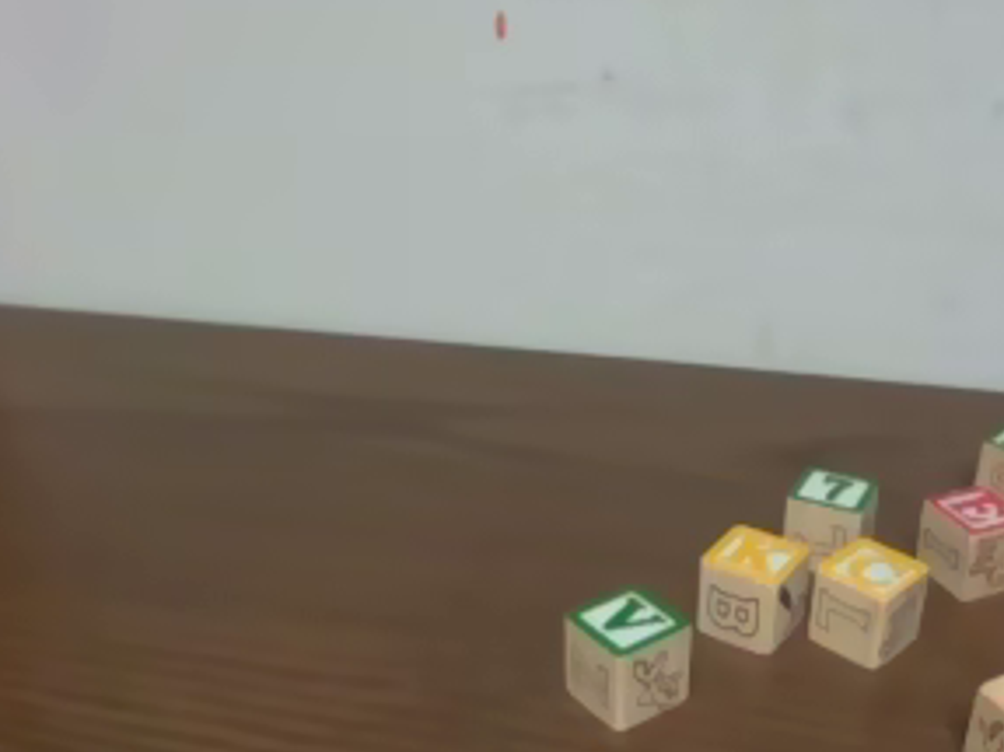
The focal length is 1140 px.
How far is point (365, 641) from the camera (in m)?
0.405
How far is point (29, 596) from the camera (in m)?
0.424
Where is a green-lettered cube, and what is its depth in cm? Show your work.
Pixel: (627, 641)
Edges: (629, 592), (629, 729)
Apparent span = 729 - 592 = 137 px
Actual span ~ 4.4 cm
Distance from the camera = focal length * actual span / apparent span = 1140 * 4.4 / 137 = 36.6 cm
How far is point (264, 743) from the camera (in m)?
0.357
